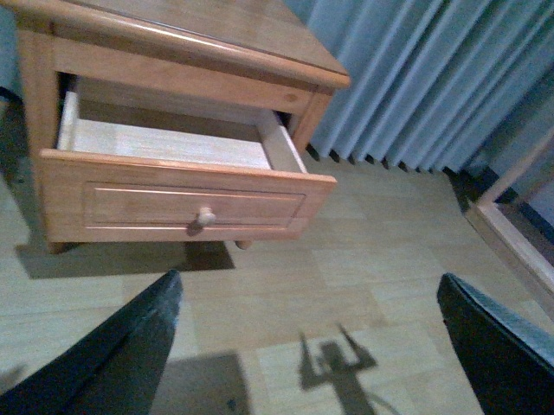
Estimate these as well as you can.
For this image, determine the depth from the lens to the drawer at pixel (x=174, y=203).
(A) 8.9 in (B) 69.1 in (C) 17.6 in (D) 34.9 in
C
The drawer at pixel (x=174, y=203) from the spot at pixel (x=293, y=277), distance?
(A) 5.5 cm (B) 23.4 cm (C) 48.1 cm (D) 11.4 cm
C
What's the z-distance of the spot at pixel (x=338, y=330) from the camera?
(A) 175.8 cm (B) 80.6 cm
B
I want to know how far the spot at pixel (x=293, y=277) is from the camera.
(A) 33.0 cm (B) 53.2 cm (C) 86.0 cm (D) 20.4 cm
C
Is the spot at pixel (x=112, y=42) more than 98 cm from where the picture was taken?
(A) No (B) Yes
A
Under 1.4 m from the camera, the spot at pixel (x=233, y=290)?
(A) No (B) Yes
B
